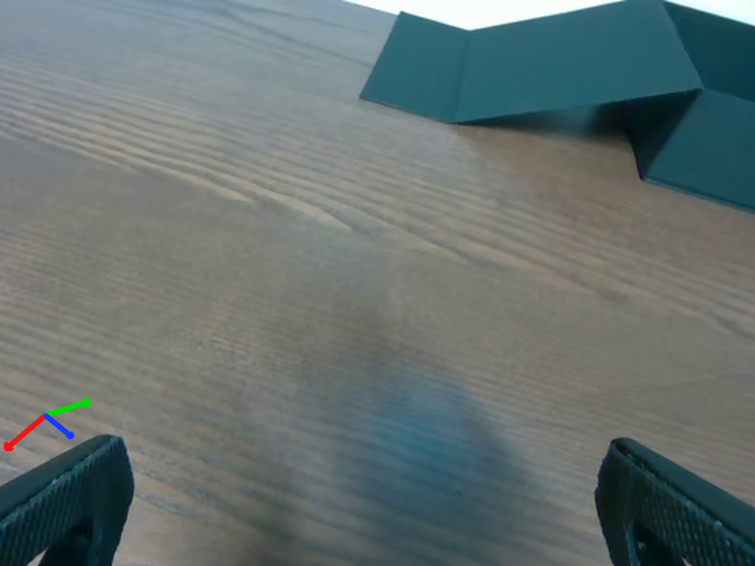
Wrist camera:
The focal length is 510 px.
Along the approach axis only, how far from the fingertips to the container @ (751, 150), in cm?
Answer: 31.4 cm in the pointing direction.
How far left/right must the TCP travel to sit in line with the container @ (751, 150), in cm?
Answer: Estimate: 29.1 cm to the right.
